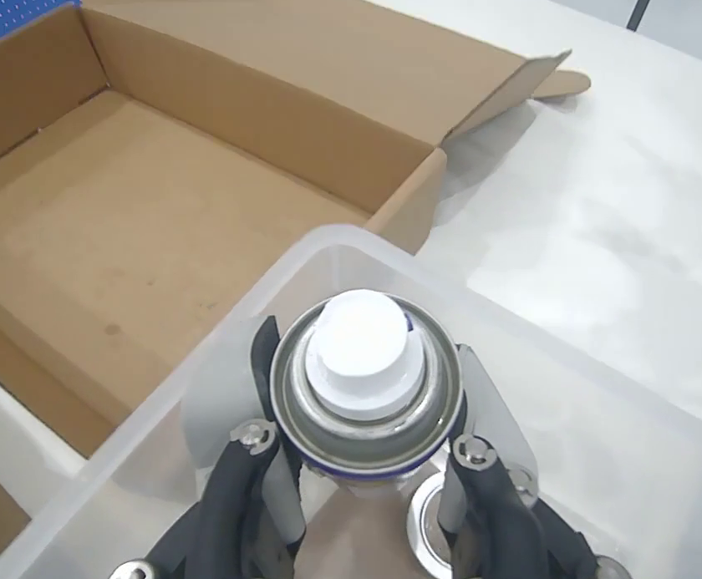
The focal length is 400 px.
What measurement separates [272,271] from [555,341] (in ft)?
0.314

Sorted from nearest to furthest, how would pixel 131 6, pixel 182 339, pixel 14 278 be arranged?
pixel 182 339 < pixel 14 278 < pixel 131 6

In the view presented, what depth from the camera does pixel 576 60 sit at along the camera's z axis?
0.419m

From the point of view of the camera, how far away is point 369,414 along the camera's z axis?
3.39 inches

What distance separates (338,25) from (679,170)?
332 mm

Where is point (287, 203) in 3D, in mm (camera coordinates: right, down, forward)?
(-44, -59, 293)

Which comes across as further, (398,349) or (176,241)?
(176,241)

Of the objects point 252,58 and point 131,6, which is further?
point 131,6

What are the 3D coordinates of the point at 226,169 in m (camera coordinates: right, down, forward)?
(-0.092, -0.088, 0.314)

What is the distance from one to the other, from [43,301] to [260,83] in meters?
0.191

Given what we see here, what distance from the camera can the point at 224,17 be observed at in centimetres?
36.5

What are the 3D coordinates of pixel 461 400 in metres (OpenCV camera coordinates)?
(0.027, 0.027, 0.093)

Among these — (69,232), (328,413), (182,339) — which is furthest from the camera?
(69,232)

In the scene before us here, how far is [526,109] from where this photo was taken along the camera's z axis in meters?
0.366

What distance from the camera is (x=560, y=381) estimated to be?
126 mm

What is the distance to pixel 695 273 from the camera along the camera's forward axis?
0.263 metres

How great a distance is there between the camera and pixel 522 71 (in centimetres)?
23.8

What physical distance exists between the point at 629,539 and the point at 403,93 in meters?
0.282

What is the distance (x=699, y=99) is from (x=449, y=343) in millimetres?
476

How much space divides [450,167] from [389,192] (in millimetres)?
83

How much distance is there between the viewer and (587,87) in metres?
0.354

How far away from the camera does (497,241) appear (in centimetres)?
27.6

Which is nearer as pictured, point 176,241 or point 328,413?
point 328,413
